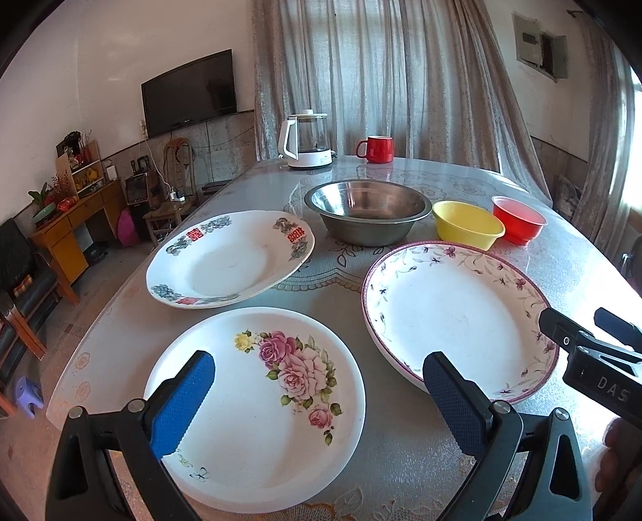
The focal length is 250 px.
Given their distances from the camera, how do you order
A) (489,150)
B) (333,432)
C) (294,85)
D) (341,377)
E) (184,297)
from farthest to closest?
(294,85)
(489,150)
(184,297)
(341,377)
(333,432)

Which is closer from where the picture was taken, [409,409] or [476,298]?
[409,409]

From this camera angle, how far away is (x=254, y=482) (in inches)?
3.91

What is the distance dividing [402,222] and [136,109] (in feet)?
9.08

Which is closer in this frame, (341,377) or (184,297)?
(341,377)

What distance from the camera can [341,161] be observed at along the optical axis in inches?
30.49

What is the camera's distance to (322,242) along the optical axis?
33.4 cm

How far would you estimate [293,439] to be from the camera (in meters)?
0.13

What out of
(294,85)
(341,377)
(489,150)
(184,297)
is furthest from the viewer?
(294,85)

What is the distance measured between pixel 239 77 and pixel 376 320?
2.15 metres

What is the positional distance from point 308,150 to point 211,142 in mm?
1697

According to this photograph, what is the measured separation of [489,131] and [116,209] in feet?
11.56

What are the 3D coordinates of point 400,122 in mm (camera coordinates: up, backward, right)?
(1059, -1626, 597)

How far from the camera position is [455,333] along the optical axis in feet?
0.62

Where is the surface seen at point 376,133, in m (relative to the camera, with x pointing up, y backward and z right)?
(0.980, -1.709, 0.423)

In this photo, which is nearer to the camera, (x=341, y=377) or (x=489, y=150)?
(x=341, y=377)

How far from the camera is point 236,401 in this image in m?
0.15

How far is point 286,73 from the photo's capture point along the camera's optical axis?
1497mm

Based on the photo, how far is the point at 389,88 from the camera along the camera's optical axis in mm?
1480

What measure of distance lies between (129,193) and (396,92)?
2631 millimetres

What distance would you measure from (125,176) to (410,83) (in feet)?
9.32

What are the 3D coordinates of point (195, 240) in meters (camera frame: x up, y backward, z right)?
(0.030, -0.308, -0.169)

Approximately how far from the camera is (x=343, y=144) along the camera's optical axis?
5.800ft
